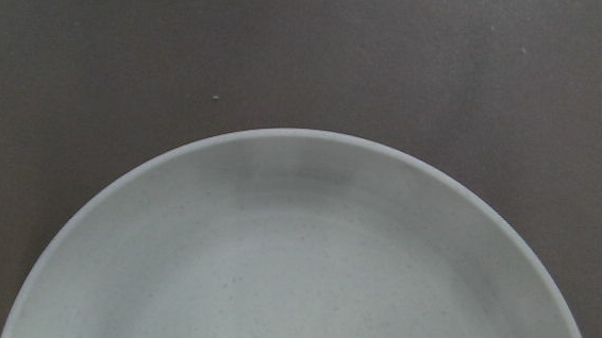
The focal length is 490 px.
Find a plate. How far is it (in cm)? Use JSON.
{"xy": [260, 264], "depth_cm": 18.6}
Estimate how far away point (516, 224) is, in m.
0.18
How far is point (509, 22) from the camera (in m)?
0.19
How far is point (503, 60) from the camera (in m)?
0.19
